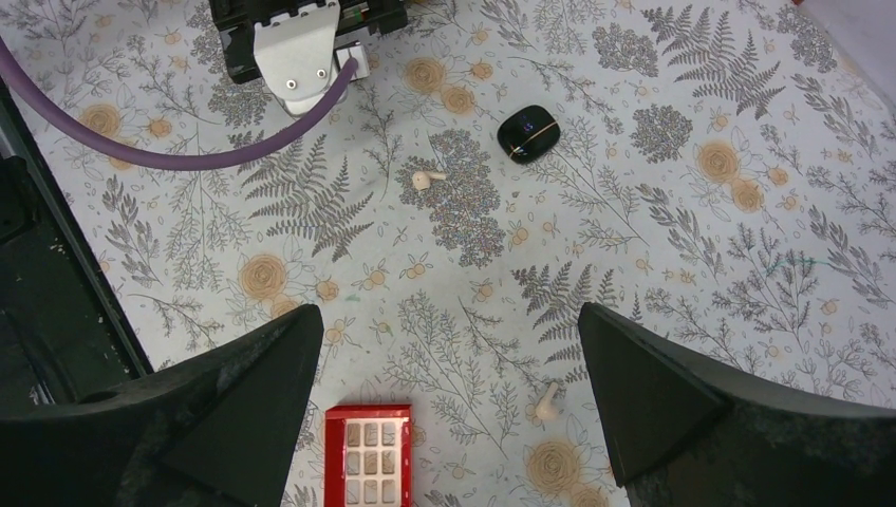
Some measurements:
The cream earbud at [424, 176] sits 10.5 in from the gripper's fingertips.
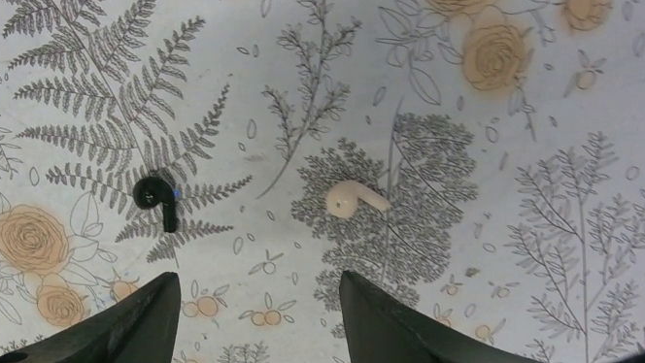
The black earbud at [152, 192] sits 3.2 in from the gripper's fingertips.
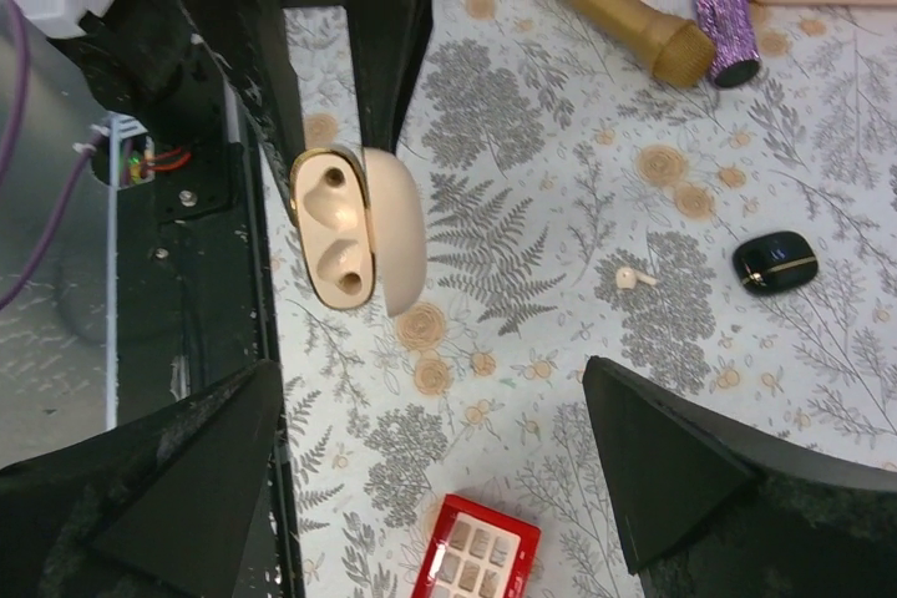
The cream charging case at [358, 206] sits 2.3 in from the gripper's fingertips.
